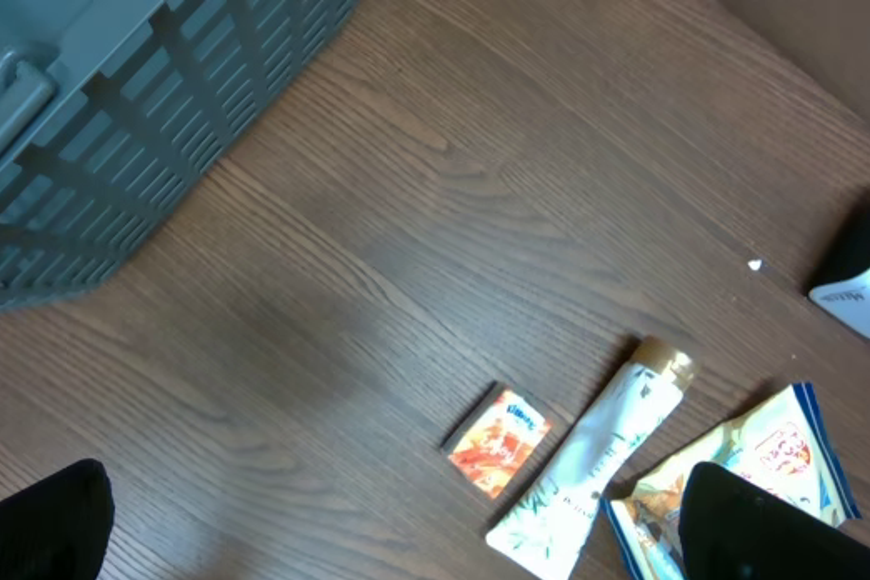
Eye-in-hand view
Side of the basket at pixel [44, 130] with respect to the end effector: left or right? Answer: left
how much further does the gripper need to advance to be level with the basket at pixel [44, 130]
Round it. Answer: 0.14 m
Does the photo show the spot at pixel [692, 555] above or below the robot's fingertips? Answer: below
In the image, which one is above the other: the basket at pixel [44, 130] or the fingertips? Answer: the basket at pixel [44, 130]
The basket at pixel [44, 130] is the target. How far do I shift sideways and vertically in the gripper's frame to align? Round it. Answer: left by 0.13 m / up by 0.04 m
